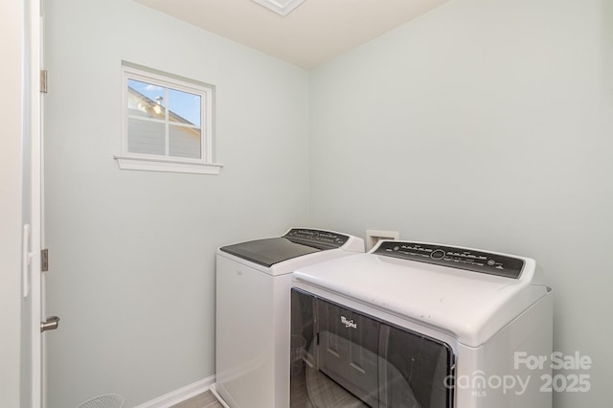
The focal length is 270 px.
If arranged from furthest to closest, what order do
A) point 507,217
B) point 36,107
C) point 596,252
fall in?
point 507,217 > point 596,252 > point 36,107

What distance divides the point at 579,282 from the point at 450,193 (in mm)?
638

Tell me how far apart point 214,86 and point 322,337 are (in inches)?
67.3

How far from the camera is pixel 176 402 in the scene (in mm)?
1718

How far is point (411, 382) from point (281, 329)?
67cm

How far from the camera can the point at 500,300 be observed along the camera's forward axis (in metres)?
0.81

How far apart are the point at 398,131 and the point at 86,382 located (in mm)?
2284

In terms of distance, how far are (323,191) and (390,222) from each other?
68 cm

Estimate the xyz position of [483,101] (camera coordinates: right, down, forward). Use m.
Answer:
(0.90, -0.53, 1.39)

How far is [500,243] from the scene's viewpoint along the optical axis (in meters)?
1.34

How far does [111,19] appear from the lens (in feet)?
4.86

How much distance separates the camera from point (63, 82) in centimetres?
136

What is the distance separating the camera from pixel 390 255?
4.79 feet

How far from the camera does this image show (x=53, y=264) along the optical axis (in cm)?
134

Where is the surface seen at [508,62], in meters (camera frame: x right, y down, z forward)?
(0.97, -0.68, 1.31)

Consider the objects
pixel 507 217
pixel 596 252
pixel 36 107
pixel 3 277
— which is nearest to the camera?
pixel 3 277

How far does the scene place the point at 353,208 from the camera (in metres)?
2.02

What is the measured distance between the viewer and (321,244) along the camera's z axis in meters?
1.74

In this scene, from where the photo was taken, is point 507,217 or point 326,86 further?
point 326,86

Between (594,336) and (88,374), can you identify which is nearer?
(594,336)

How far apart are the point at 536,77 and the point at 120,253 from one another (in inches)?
89.7

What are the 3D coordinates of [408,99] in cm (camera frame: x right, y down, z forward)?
(64, -66, 170)

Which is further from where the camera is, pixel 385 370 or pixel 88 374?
pixel 88 374
